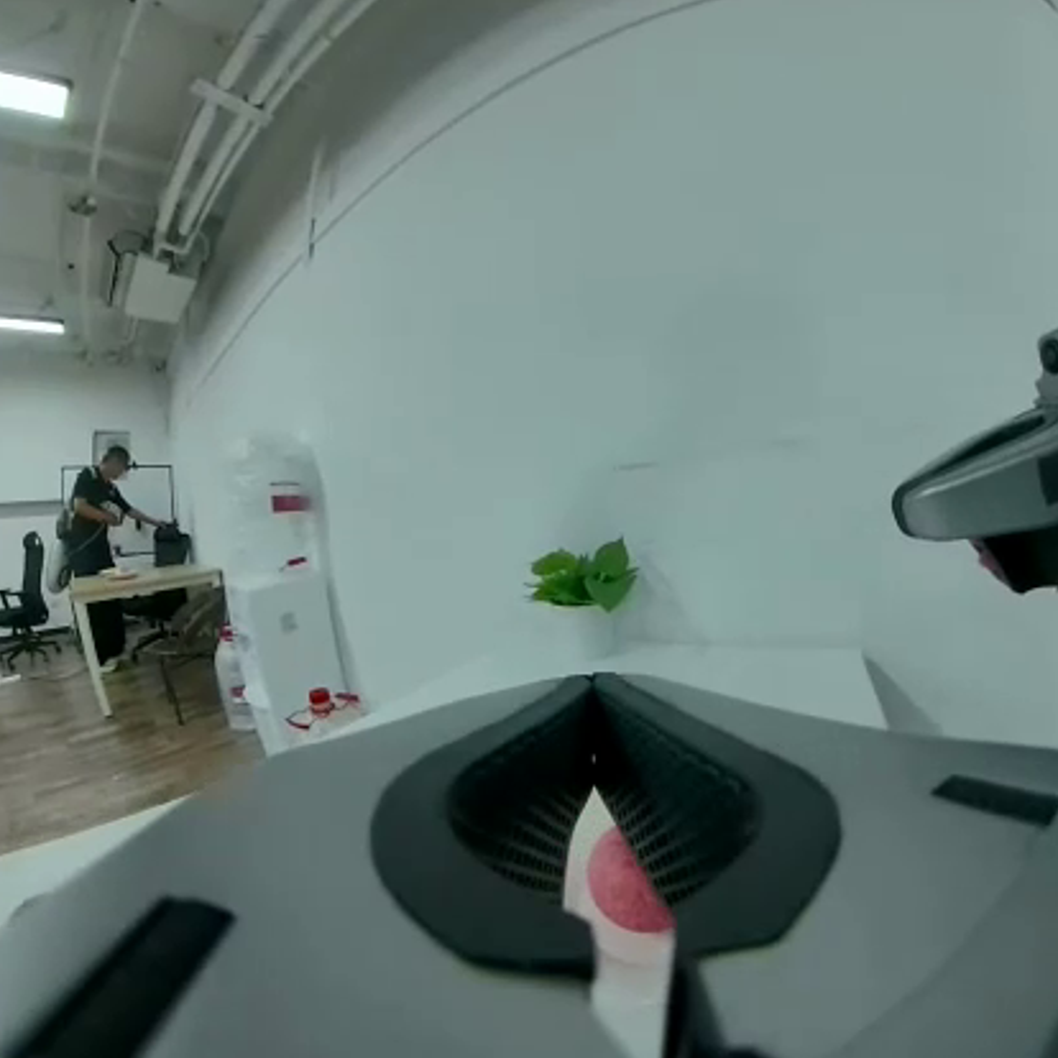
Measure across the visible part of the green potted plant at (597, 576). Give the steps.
Physical span ≈ 16.1 cm
Endpoints: (537, 576), (635, 576)
Span in pixels = 635 - 537 = 98 px
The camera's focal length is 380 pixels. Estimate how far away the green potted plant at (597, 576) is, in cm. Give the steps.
Distance from the camera = focal length × physical span / span in pixels = 380 × 16.1 / 98 = 62.4 cm
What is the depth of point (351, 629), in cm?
103.0
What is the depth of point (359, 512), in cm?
98.1
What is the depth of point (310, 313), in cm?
110.5
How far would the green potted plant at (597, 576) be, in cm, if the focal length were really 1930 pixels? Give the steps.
Distance from the camera = focal length × physical span / span in pixels = 1930 × 16.1 / 98 = 317.1 cm
